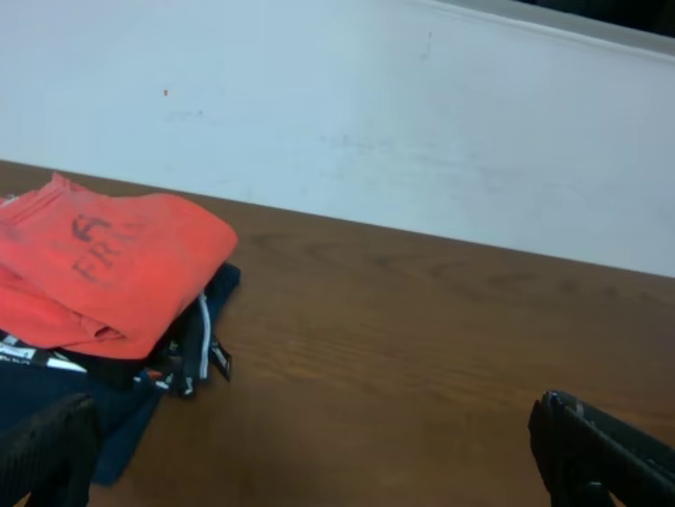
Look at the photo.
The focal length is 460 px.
Out of point (386, 340) and point (111, 183), which one is the farther away? Point (111, 183)
Out of point (495, 197) and point (301, 28), which one is the farther away? Point (495, 197)
Out of point (355, 344) and point (163, 426), which one is the farther away? Point (355, 344)
